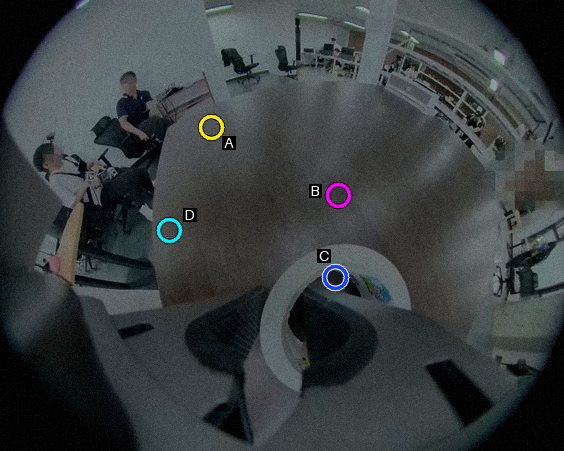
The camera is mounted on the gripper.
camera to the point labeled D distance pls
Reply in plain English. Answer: Depth: 0.166 meters.
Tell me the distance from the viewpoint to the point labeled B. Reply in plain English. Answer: The point labeled B sits about 0.172 meters away.
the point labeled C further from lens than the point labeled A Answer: No.
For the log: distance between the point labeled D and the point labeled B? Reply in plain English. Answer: I'd say 0.252 meters.
